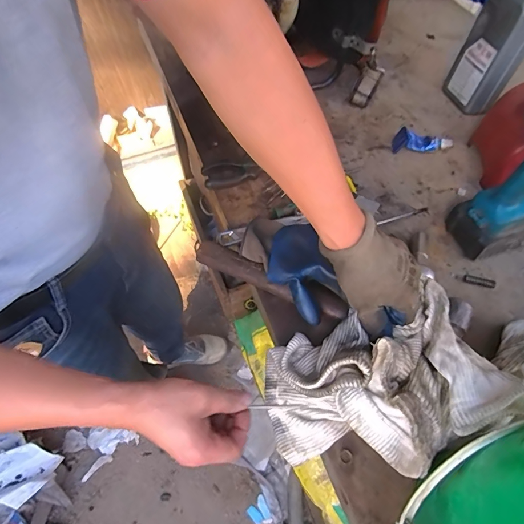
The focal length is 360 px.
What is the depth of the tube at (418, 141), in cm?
62.6
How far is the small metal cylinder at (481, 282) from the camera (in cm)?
49.8
